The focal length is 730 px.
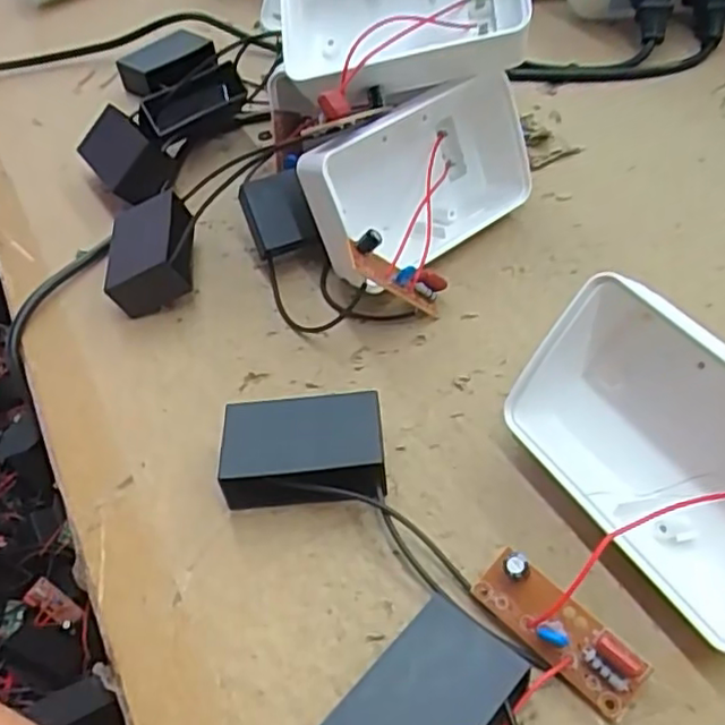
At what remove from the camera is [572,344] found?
21.6 cm

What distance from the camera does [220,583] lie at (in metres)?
0.208

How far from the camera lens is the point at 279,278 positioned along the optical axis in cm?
29.6

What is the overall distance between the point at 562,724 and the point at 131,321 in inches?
8.07

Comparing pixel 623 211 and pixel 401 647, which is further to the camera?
pixel 623 211

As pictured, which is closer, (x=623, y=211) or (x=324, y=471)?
(x=324, y=471)

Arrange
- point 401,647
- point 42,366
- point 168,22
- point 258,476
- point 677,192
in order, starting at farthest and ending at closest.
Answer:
point 168,22 > point 677,192 > point 42,366 > point 258,476 > point 401,647

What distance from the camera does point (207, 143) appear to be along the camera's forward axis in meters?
0.370

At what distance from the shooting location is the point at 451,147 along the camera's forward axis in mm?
306

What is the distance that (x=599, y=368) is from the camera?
22.3cm

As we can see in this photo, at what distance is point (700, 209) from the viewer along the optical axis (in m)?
0.298

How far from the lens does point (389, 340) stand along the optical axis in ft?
0.872

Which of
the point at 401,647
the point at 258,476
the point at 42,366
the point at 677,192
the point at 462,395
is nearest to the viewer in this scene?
the point at 401,647

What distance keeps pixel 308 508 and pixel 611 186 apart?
7.64 inches

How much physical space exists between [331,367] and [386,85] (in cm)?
10.8

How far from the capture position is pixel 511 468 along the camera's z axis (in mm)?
226

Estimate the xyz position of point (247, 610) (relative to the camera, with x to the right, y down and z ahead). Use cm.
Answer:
(-3.2, 6.8, 20.1)

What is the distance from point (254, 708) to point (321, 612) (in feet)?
0.096

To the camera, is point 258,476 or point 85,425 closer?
point 258,476

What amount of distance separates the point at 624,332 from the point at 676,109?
190mm

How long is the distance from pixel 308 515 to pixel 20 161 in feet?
0.881

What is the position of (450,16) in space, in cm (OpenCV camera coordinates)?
(3.3, -13.1, 27.5)

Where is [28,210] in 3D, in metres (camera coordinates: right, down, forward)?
(-0.160, -0.073, 0.349)
